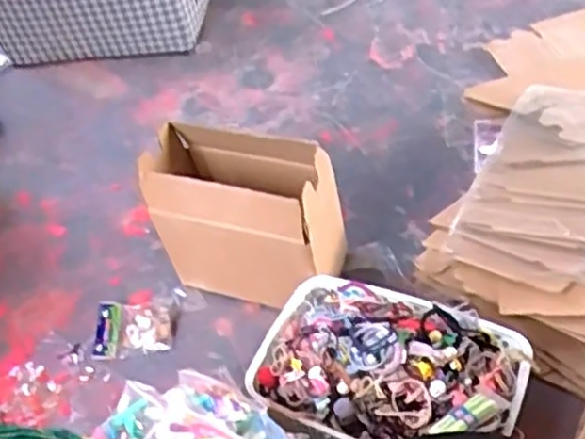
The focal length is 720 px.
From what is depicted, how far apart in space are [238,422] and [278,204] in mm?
254

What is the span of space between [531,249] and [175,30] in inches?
36.15

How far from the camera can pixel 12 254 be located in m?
1.282

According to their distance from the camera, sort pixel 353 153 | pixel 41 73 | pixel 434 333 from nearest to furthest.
pixel 434 333 → pixel 353 153 → pixel 41 73

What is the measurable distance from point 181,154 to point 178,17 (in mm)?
580

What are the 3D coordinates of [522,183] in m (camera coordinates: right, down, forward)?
(0.312, -0.049, 0.967)

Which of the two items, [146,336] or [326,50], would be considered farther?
[326,50]

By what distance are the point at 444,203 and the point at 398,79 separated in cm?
33.7

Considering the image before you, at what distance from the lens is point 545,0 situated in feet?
4.717

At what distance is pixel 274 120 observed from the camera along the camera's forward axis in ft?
4.447

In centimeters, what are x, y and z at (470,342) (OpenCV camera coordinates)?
(19.8, 13.7, 79.6)

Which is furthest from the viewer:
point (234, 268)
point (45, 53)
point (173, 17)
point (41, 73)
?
point (45, 53)

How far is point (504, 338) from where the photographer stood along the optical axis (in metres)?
0.814

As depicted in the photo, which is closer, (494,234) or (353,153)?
(494,234)

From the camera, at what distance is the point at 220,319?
103.0cm

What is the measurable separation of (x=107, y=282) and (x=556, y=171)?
2.253ft

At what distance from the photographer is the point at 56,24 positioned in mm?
1680

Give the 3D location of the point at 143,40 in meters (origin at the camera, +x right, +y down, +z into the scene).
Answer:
(-0.298, -0.360, 1.468)

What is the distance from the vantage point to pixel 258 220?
35.25 inches

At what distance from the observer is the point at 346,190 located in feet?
3.781

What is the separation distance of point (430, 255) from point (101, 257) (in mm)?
512

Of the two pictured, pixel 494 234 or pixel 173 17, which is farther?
pixel 173 17

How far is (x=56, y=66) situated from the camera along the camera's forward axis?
1609mm
